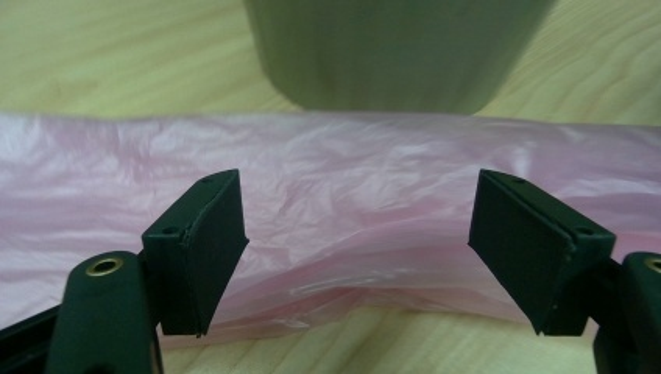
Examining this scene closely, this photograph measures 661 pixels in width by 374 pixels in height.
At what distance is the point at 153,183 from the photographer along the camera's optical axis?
0.529 ft

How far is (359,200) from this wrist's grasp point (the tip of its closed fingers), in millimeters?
44

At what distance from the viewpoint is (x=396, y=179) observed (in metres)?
0.163

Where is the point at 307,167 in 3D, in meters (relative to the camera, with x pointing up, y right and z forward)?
(0.009, -0.010, 0.167)

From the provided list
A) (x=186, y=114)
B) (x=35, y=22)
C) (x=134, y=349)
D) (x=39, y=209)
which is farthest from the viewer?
(x=35, y=22)

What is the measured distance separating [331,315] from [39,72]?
235mm

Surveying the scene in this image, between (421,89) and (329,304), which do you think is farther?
(421,89)

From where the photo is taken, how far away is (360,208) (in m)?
0.154

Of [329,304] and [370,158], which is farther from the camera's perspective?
[370,158]

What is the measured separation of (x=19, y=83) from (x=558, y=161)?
31.3 centimetres

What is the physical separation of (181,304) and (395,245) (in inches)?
3.64

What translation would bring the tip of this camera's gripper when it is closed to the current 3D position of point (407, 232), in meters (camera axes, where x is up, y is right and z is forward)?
(-0.014, 0.023, 0.034)

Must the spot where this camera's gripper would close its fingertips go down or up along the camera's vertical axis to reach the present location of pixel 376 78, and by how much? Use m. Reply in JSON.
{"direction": "up", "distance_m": 0.057}

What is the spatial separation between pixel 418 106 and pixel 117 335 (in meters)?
0.160

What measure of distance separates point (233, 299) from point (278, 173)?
0.062 m

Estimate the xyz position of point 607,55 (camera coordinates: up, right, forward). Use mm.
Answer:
(90, 192, 231)

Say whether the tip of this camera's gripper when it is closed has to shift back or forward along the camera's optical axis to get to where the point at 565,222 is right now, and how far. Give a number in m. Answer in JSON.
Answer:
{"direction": "back", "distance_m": 0.041}

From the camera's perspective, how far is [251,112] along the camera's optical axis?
19.1 cm

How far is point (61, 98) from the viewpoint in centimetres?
19.7

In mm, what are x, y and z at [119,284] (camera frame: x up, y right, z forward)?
(-18, -38, 61)

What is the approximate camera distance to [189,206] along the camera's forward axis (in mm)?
81

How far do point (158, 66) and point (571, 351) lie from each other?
258 mm

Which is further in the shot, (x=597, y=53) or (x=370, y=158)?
(x=597, y=53)

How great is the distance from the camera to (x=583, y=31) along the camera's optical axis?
0.816 feet

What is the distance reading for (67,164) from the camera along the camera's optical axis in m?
0.168

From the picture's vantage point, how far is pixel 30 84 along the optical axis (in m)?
0.203

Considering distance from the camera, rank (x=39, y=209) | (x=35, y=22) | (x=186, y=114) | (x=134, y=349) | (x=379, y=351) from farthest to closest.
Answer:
(x=35, y=22) → (x=186, y=114) → (x=39, y=209) → (x=379, y=351) → (x=134, y=349)
